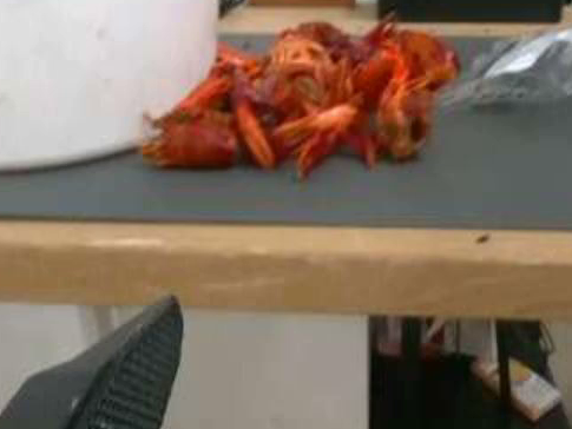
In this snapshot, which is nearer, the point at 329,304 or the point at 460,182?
the point at 329,304

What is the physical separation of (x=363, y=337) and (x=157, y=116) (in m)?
0.757

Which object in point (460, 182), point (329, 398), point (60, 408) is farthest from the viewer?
point (329, 398)

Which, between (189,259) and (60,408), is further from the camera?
(189,259)

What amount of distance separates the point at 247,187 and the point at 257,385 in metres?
0.845

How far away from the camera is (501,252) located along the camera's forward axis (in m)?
0.229

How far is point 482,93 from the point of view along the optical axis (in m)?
0.388

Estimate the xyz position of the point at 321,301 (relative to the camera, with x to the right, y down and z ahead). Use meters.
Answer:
(0.016, 0.028, 0.243)

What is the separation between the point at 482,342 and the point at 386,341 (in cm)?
21.3

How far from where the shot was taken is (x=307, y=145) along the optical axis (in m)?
0.296

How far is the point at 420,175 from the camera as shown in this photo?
29.2 centimetres

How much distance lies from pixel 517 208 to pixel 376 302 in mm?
78

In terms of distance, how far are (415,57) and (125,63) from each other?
211 millimetres

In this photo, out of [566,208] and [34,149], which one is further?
[34,149]

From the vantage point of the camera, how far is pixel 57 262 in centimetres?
26.0

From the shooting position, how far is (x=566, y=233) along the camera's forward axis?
0.779ft

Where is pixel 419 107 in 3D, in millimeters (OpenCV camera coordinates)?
(71, -42, 301)

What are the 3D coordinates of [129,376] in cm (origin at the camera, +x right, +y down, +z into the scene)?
(-2.6, 2.1, 10.1)

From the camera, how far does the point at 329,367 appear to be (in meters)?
1.060

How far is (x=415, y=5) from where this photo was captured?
67.9cm

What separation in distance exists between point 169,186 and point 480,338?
105.1 centimetres

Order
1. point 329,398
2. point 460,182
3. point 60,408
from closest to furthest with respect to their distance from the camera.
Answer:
point 60,408
point 460,182
point 329,398

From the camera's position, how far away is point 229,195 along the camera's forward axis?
0.285m
